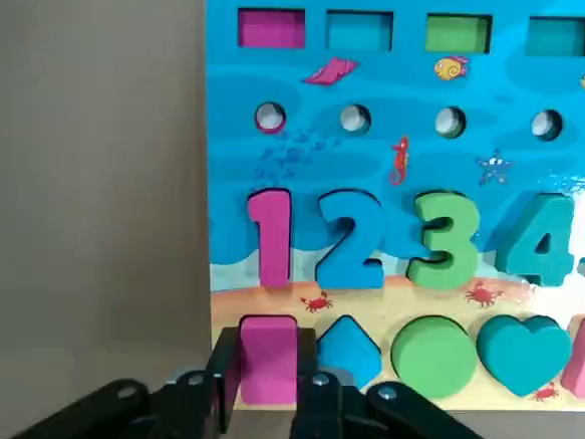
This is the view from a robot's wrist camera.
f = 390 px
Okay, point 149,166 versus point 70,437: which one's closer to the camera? point 70,437
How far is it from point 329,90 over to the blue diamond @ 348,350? Around 10.3 cm.
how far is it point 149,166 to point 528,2 About 15.5 cm.
